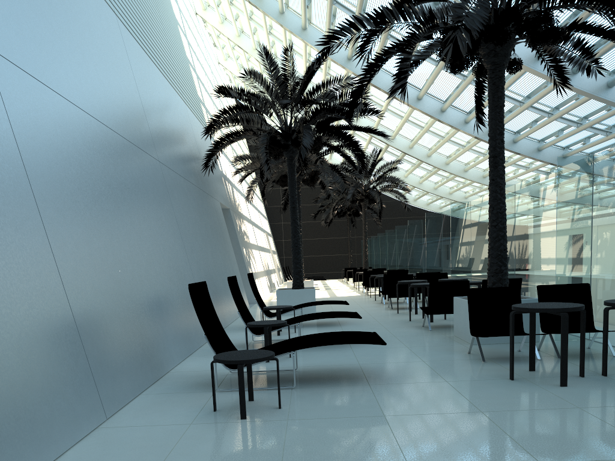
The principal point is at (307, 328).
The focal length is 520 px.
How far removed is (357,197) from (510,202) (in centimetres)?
1683

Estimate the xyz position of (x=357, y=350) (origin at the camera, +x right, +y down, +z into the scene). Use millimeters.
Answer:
(726, 337, 7677)

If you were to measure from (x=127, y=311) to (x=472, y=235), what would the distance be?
31.5 ft

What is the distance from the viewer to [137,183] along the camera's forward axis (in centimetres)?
755

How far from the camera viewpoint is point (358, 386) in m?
5.52

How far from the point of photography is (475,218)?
41.7 feet

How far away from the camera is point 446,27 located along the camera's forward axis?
741cm

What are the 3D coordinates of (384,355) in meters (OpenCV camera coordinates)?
(1.05, 0.38, 7.20)

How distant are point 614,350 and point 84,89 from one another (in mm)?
7477

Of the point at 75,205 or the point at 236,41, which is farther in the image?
the point at 236,41

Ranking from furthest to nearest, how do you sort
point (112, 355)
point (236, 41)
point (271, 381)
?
point (236, 41) > point (271, 381) > point (112, 355)

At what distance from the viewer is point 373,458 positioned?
3.49 m

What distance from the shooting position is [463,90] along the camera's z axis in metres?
16.7

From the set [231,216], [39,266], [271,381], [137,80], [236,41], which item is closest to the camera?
[39,266]

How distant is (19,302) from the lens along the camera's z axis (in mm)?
3803

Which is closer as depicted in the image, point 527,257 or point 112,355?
point 112,355

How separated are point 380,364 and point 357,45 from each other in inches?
615

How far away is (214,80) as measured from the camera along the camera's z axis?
24.4m

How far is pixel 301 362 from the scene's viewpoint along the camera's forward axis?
6989 mm

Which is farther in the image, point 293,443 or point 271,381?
point 271,381

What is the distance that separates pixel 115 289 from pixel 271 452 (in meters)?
2.99

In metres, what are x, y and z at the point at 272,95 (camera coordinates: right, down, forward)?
(-0.82, -5.50, 12.39)

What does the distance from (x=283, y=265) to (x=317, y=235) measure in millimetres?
3246
